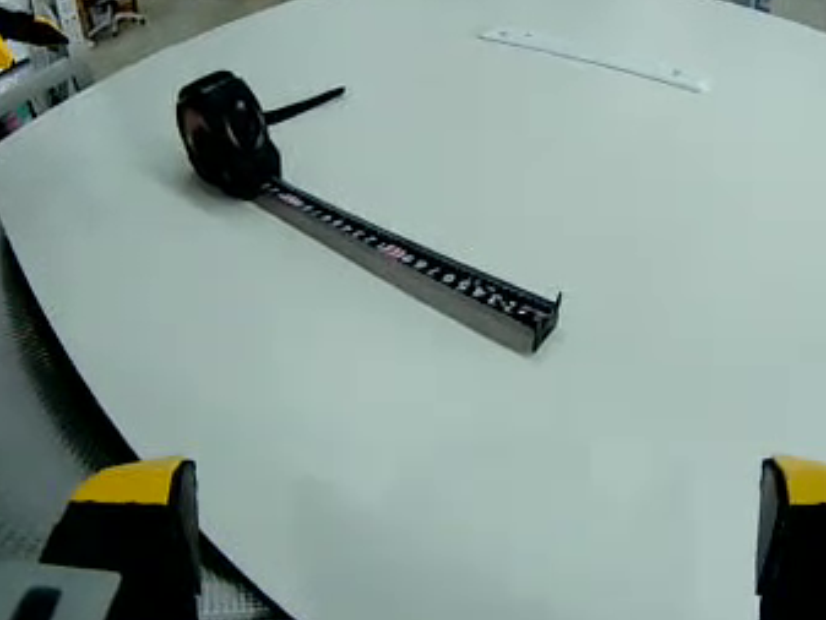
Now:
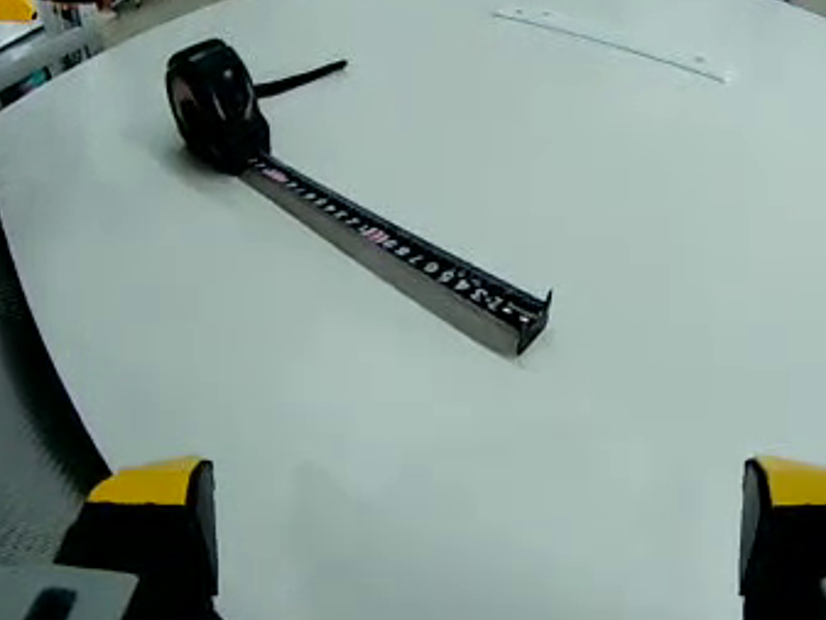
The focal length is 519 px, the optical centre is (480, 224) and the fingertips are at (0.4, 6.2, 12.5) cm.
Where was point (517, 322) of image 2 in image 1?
[532, 322]
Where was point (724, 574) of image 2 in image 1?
[738, 572]
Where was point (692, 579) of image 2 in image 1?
[694, 577]
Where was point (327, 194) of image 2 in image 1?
[342, 216]
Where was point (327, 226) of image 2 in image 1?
[344, 244]
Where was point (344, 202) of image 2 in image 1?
[360, 222]
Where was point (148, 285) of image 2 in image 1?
[173, 306]
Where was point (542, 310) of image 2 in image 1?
[553, 310]
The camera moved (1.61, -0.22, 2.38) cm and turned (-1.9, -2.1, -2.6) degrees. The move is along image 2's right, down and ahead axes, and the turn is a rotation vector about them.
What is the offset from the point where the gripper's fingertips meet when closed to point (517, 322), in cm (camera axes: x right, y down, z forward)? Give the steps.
Same point in image 1: (532, 322)
Lens distortion: small
With the camera's turn undone = (532, 322) rotated by (1.9, 2.1, 2.6) degrees = (547, 307)
Disparity in x = 547 - 517 = 30 px
Pixels from centre = 547 - 480 = 67 px
Depth = (focal length · move right - pixels from centre · move ahead) / disparity = (519 · 1.61 - 67 · 2.38) / 30 = (835.59 - 159.46) / 30 = 676.13 / 30 = 22.5 cm
Right of the camera = (x - centre x) · depth / focal length = (517 - 480) · 22.5 / 519 = 1.6 cm
Down from the camera = (y - centre y) · depth / focal length = (322 - 224) · 22.5 / 519 = 4.2 cm
Offset = (right, down, depth) - fingertips = (1.6, 4.2, 22.5) - (0.4, 6.2, 12.5) = (1.2, -2.0, 10.0) cm
Between the fingers? no
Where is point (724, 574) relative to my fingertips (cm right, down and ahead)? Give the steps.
Same point in image 1: (738, 572)
Lens distortion: too large to triangulate
Depth ≈ 14.7 cm
Right of the camera ≈ 9.2 cm
Down from the camera ≈ 13.3 cm
Offset = (right, down, depth) - fingertips = (9.2, 13.3, 14.7) - (0.4, 6.2, 12.5) = (8.8, 7.1, 2.2) cm
Between the fingers? no
